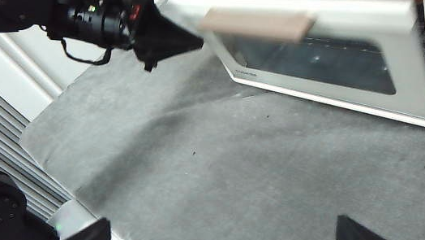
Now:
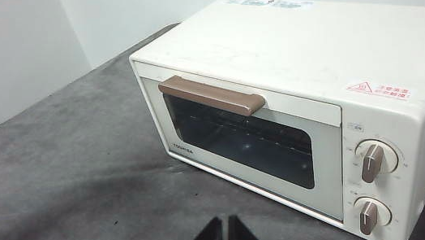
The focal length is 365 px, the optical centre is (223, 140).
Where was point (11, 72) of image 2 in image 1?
hidden
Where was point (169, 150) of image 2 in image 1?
[233, 76]
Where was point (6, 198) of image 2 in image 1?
[95, 144]
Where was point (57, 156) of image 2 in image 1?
[131, 99]
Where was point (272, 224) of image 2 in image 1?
[353, 135]
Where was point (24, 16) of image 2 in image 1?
out of view
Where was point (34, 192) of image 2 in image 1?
[117, 135]
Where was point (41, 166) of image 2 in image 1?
[119, 110]
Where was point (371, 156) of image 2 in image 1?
out of view
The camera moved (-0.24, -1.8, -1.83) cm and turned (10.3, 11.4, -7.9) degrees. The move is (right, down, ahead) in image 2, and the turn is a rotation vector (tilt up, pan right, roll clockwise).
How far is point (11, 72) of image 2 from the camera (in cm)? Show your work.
Same point in image 1: hidden, so can't triangulate
Depth by eye ≈ 145.1 cm
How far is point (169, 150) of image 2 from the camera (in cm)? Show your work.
Same point in image 1: (233, 76)
Lens distortion: small
With the camera's turn undone = (233, 76) rotated by (-10.3, -11.4, 7.9) degrees = (164, 139)
Disparity in y = 139 − 150 = -11 px
Pixels from centre = 139 − 140 = -1 px
Depth = (focal length × move down − pixels from centre × move ahead) ÷ disparity = (365 × (-1.8) − (-1) × (-1.83)) ÷ (-11) = (-657 − 1.83) ÷ (-11) = -658.83 ÷ (-11) = 59.9 cm
